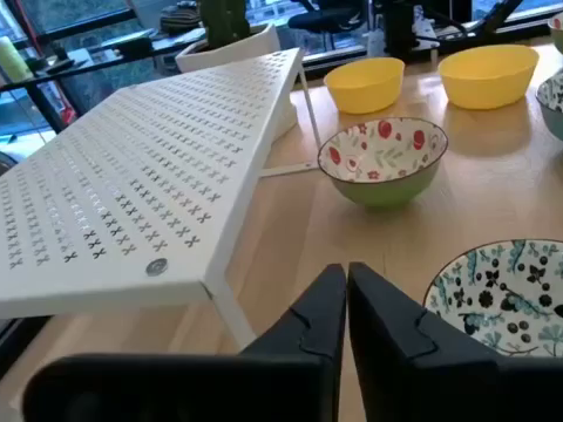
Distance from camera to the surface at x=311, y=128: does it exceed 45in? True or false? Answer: false
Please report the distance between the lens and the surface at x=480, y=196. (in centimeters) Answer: 33.4cm
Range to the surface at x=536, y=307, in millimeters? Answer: 210mm
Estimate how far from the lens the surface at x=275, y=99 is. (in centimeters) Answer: 28.3cm
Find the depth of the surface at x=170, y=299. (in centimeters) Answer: 15.3cm
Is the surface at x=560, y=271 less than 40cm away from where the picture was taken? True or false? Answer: true
